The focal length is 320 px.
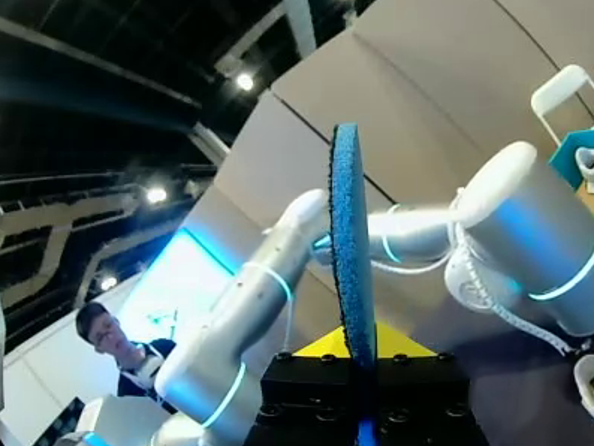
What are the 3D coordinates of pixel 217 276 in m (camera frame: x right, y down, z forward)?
(-0.540, 0.352, 2.055)

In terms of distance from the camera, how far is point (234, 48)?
16.485 ft

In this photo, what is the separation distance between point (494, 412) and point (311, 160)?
1492 mm

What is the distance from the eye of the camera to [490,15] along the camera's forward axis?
1348mm

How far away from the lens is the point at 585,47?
3.649ft

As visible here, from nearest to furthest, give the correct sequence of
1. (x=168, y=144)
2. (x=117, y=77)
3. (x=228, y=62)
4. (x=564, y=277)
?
1. (x=564, y=277)
2. (x=117, y=77)
3. (x=228, y=62)
4. (x=168, y=144)

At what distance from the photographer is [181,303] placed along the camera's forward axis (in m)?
2.004

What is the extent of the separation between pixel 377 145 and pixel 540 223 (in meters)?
1.561

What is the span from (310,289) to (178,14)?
13.884 feet

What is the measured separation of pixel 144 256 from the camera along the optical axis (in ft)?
19.614

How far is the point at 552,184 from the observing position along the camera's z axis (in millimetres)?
181

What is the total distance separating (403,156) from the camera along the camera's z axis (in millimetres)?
1667

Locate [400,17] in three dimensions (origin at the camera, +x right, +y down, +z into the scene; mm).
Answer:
(571, -1270, 1563)

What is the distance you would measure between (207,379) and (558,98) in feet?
6.734

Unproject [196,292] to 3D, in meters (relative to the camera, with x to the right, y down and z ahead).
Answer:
(-0.689, 0.463, 2.024)

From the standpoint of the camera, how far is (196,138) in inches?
229.18

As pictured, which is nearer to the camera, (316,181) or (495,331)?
(495,331)

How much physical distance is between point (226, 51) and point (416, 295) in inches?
204.55

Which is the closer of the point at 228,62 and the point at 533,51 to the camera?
the point at 533,51

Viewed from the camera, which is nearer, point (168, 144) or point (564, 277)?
point (564, 277)

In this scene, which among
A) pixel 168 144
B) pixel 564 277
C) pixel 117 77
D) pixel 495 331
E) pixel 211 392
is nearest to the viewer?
pixel 564 277

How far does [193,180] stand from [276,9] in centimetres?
365.0

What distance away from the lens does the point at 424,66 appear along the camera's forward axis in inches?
64.45
